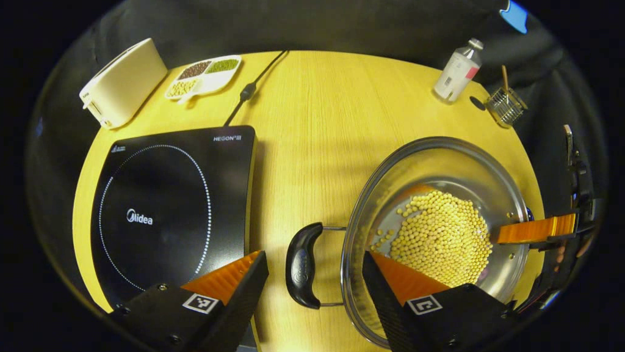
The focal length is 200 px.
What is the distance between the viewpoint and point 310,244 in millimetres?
138

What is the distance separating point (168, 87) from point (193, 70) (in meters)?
0.073

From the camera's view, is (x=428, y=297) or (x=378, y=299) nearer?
(x=428, y=297)

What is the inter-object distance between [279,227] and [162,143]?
0.188 metres

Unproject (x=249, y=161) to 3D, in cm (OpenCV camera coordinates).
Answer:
(-6.2, -1.7, 18.5)

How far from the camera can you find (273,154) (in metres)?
0.239

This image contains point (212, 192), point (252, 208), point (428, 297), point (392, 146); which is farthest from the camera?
point (392, 146)

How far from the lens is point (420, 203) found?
0.211 metres

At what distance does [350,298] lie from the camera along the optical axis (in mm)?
117

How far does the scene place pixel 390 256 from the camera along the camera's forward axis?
0.618 feet

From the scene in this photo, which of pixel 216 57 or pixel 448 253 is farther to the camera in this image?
pixel 216 57

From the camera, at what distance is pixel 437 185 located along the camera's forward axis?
0.215 meters

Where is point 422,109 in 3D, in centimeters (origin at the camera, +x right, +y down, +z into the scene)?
(20.7, -14.3, 30.5)

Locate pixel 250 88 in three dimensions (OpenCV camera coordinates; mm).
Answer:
(-97, -152, 263)

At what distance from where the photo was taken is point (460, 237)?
0.627 ft

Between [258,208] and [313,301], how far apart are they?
0.418 feet

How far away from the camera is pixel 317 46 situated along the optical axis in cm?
34.3

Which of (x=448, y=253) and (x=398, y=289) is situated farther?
(x=448, y=253)

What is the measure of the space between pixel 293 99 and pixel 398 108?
0.179 metres

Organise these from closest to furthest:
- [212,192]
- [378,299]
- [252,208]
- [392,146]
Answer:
[378,299]
[212,192]
[252,208]
[392,146]

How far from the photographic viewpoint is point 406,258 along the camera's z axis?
0.186 m

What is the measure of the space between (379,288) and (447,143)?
0.179 meters

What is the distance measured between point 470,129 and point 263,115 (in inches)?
15.79
